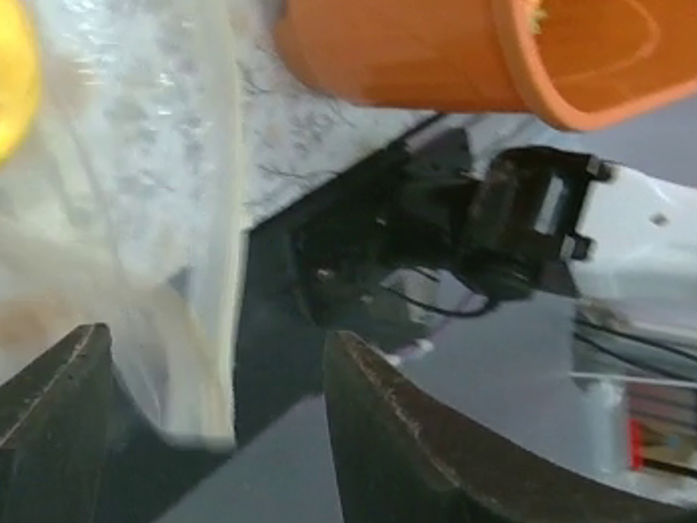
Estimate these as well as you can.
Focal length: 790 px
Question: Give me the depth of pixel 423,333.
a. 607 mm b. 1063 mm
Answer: a. 607 mm

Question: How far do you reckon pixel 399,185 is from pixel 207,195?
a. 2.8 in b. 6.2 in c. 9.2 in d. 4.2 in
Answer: b. 6.2 in

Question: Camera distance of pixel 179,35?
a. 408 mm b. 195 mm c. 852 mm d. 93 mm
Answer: a. 408 mm

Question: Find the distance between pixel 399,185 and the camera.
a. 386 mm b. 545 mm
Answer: b. 545 mm

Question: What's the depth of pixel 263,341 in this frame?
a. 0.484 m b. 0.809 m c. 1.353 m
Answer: a. 0.484 m

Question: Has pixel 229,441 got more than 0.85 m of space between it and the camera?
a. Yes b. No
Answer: b. No

